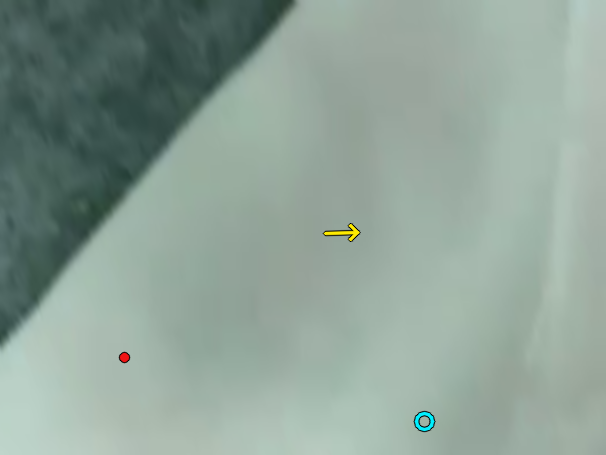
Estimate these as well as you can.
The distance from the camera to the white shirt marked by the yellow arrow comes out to 14 cm.
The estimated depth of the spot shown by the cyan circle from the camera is 15 cm.
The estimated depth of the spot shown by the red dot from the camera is 15 cm.
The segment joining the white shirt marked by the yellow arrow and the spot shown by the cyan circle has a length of 3 cm.
